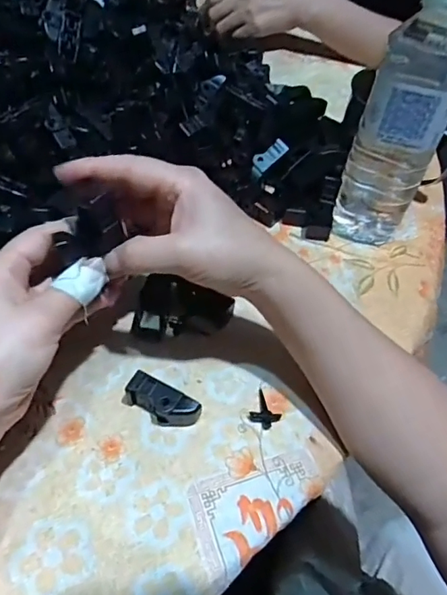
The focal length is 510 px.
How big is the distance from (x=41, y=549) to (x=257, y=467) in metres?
0.134

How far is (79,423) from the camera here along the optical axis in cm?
34.0

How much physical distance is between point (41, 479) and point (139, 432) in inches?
2.55

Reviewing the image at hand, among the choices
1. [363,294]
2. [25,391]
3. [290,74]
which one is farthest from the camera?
[290,74]

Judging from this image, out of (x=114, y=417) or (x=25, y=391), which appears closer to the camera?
(x=25, y=391)

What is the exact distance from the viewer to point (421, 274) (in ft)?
1.472

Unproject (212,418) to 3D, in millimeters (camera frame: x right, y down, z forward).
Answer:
(-8, 82, 346)

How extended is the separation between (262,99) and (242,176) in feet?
0.328

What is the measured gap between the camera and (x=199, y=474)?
1.063 ft

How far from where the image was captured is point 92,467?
32.3cm

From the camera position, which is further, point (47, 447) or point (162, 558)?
point (47, 447)

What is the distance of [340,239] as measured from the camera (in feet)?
1.527

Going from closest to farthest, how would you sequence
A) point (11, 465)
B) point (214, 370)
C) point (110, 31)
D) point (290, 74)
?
point (11, 465) → point (214, 370) → point (110, 31) → point (290, 74)

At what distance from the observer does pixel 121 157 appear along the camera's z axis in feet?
0.961

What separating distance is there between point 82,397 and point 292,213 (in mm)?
243

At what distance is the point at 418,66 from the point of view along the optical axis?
0.345 metres

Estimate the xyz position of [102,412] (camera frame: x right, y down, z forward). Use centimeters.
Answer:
(-8.1, 7.8, 34.5)

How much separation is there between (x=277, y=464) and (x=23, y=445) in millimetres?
164

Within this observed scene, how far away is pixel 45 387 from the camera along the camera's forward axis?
1.160ft

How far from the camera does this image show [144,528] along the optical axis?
11.91 inches

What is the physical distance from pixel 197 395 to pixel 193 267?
11.5 centimetres

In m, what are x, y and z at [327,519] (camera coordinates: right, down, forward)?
(0.113, 0.243, 0.559)
